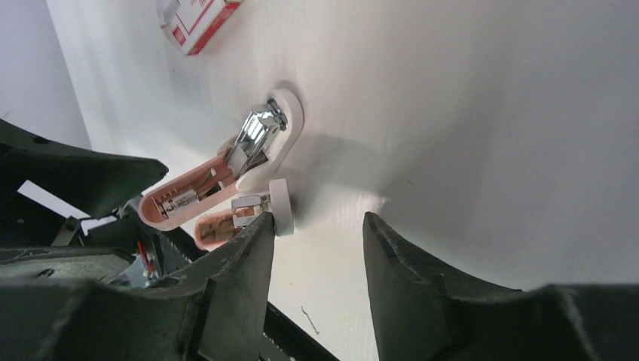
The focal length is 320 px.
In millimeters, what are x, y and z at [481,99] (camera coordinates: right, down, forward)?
(51, -26, 102)

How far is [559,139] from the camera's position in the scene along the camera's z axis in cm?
9.1

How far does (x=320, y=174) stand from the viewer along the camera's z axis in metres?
0.170

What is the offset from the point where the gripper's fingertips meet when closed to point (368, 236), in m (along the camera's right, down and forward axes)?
(0.020, 0.005, -0.021)

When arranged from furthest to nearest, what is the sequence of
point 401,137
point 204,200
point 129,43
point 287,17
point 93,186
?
point 129,43, point 93,186, point 204,200, point 287,17, point 401,137

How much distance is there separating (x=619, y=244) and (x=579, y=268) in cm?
1.3

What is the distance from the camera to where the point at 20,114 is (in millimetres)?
615

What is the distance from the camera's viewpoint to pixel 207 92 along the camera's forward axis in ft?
0.766

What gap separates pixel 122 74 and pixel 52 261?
0.285 m

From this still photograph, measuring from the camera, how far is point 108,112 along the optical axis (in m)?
0.467

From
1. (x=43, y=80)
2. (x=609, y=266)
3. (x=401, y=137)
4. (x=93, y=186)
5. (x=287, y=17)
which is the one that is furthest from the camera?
(x=43, y=80)

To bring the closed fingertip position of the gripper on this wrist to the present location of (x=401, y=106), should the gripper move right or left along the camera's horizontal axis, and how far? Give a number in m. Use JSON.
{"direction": "right", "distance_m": 0.032}

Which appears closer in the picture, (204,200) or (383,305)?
(383,305)

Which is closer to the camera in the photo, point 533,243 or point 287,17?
point 533,243

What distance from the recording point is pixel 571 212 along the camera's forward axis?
9.4 centimetres

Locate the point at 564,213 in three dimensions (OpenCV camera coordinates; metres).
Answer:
(0.072, 0.010, 0.095)

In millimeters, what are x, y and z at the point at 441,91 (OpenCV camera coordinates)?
(41, -31, 111)

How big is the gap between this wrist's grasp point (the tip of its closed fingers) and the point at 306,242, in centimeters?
5.3

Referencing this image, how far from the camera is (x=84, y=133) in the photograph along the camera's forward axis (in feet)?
2.260

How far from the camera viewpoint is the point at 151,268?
497 millimetres

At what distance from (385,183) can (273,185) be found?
0.196 feet

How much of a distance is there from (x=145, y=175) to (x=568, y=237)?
0.775ft

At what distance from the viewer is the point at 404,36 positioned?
115 millimetres

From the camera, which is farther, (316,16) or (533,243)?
(316,16)

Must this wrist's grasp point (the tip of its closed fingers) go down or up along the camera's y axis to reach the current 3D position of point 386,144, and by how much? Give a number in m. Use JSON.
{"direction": "up", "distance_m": 0.032}

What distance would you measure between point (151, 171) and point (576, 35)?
0.767 feet

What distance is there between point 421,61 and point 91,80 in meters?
0.554
